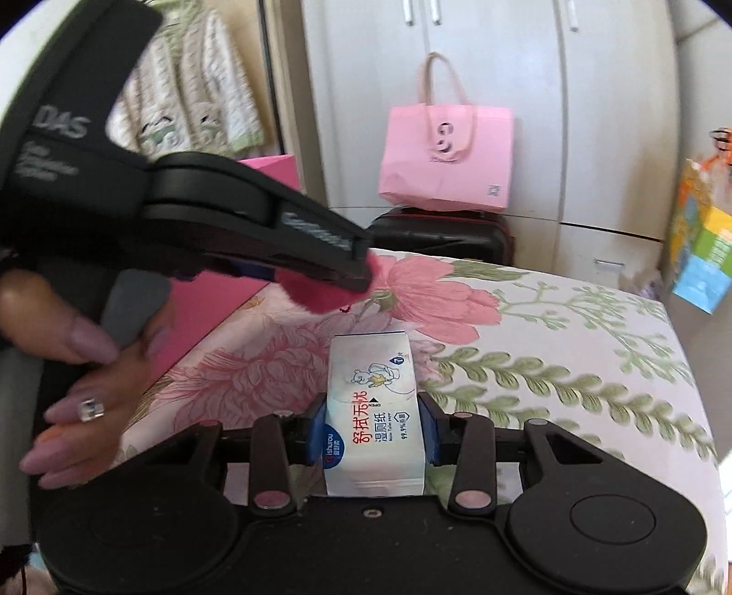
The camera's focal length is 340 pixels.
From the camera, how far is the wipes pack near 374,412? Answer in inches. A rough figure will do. 5 in, roughly.
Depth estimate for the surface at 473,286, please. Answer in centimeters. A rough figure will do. Looks like 28 cm.
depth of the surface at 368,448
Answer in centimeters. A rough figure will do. That's 11 cm.
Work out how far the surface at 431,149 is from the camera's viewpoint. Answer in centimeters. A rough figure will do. Roughly 73 cm.
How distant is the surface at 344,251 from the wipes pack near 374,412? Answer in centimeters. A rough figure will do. About 6 cm apart.
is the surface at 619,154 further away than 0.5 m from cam yes
